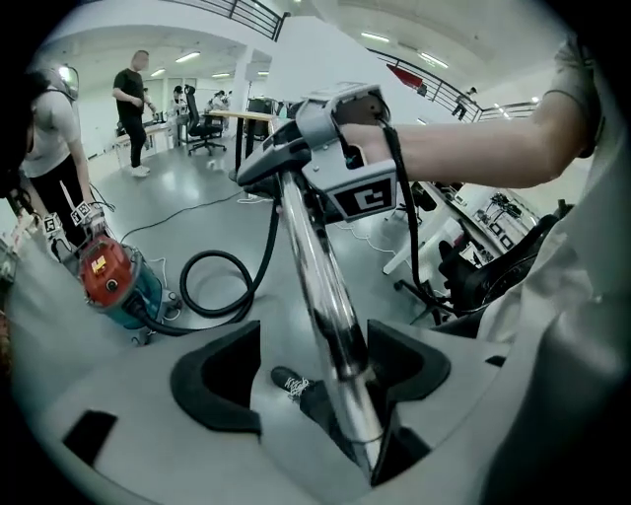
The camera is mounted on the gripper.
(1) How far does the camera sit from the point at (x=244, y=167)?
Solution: approx. 6.5in
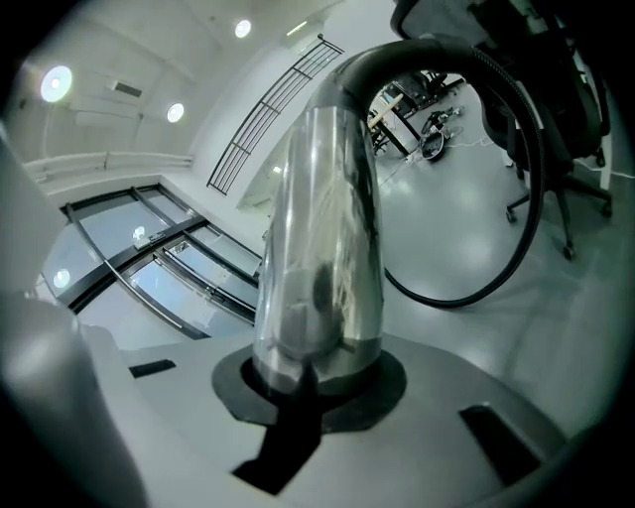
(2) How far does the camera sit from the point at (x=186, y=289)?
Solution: approx. 79.1in
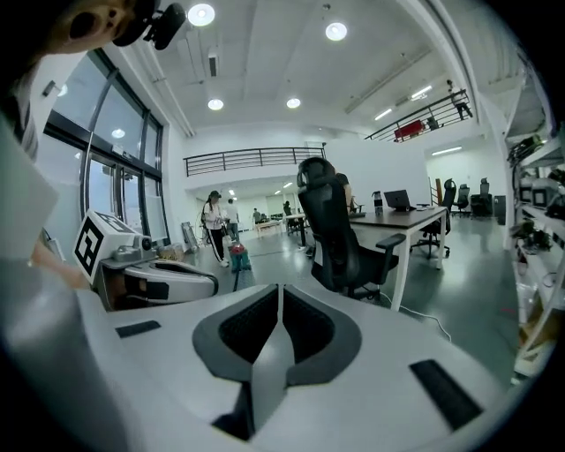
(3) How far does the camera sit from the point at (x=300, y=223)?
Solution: approx. 129.2in
